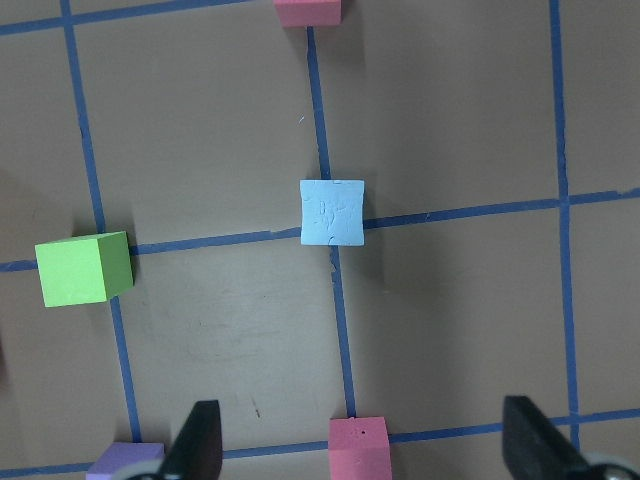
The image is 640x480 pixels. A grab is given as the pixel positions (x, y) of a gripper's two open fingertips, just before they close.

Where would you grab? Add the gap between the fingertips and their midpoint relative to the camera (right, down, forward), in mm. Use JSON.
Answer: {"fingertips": [[293, 211], [370, 211]], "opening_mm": 76, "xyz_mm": [9, -30, 455]}

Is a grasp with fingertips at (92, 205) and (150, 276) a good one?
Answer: No

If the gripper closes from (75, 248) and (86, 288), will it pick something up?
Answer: No

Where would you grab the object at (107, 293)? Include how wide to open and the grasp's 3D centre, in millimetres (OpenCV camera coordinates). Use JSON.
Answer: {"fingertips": [[81, 227], [96, 306]], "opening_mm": 81, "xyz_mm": [-234, 26, 464]}

